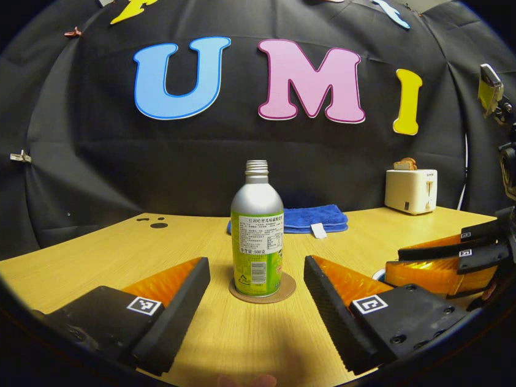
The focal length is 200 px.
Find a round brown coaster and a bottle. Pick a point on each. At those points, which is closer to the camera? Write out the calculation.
Round brown coaster: pixel (287, 288), depth: about 24.0 cm
Bottle: pixel (257, 204), depth: about 21.2 cm
Depths: 21.2 < 24.0
Closer to the camera: bottle
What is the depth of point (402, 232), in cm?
39.8
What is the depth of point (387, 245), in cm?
35.0
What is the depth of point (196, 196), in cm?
57.6
